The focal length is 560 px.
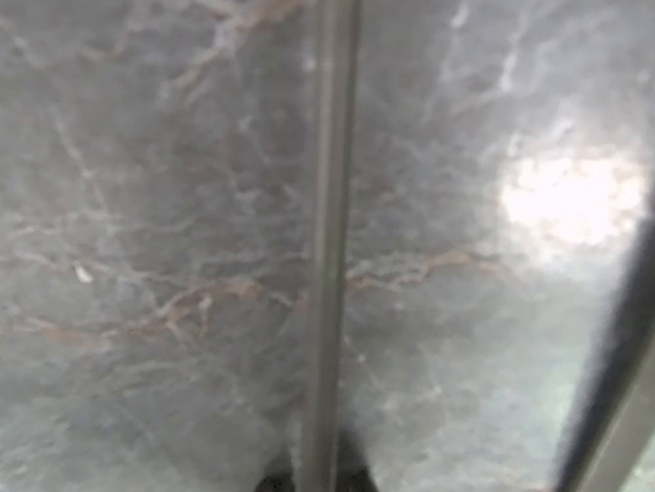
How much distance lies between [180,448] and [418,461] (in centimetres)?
3.8

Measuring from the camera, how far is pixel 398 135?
0.205 ft

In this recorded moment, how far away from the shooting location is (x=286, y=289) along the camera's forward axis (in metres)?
0.075

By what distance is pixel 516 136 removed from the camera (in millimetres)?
63

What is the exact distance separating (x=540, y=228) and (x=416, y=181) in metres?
0.017

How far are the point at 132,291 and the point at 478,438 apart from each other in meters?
0.056

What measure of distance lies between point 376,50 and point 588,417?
62 mm

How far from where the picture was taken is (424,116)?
0.061 m

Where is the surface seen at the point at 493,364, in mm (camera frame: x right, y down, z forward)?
(23, 15, 82)

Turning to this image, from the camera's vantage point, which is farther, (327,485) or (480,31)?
(327,485)

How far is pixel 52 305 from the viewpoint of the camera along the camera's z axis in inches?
3.04

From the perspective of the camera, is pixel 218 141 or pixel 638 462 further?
pixel 638 462

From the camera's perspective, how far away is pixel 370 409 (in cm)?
8.7

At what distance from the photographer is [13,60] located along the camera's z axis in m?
0.058

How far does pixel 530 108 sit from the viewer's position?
6.1cm

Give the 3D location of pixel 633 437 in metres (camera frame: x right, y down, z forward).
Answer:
(0.043, 0.025, 0.084)

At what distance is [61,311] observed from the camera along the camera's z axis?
0.078 m

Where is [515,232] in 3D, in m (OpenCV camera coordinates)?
(0.023, -0.002, 0.070)

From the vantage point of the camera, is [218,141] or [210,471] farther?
[210,471]

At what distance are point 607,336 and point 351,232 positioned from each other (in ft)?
0.126

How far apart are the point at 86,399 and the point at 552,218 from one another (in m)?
0.071
